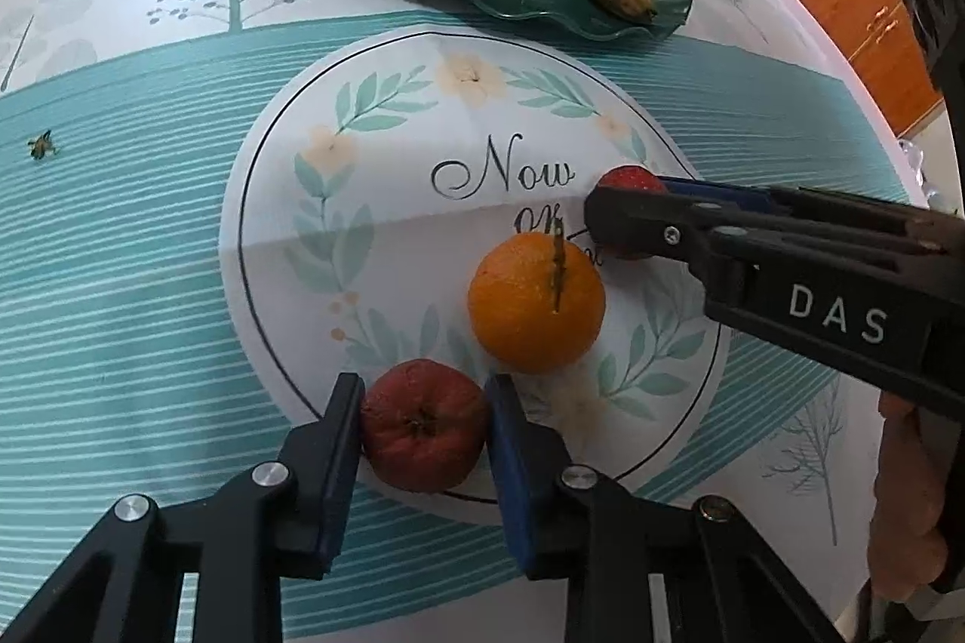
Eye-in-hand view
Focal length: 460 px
How far off is the red fruit @ (425, 416) from whoever took this picture?
around 4 inches
Looking at this photo, what's the depth of the orange fruit @ (517, 324)?
around 5 inches
2 inches: is the orange fruit @ (517, 324) wider than that? True or false?
false
